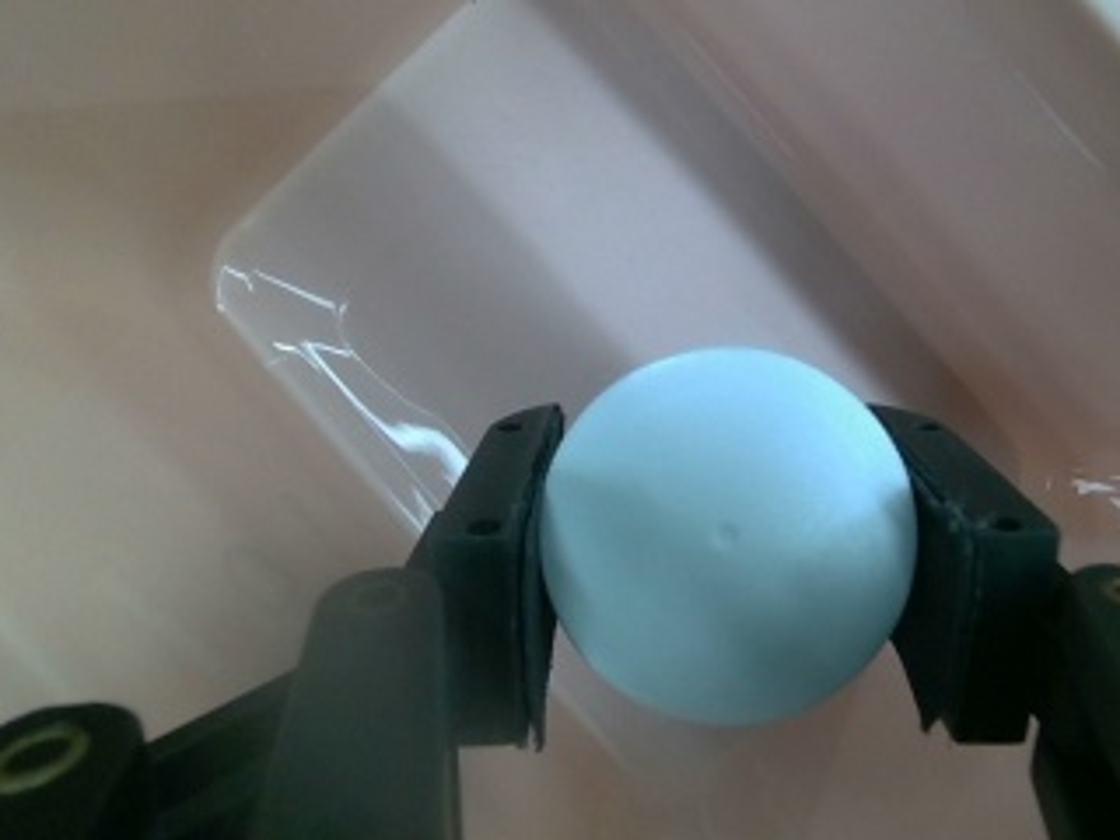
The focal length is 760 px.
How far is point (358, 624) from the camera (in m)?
0.065
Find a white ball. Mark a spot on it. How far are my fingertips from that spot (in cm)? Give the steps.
Where the fingertips would meet: at (706, 463), depth ≈ 11.2 cm
White ball: at (726, 533), depth ≈ 8.1 cm
Forward = object depth - fingertip depth = 8.1 - 11.2 = -3.1 cm
Right of the fingertips ≈ 0.0 cm
Down from the fingertips ≈ 0.6 cm
Total distance = √(forward² + right² + down²) = √((-3.1)² + 0.0² + 0.6²) = 3.2 cm
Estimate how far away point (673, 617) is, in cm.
8.2
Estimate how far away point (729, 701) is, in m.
0.081
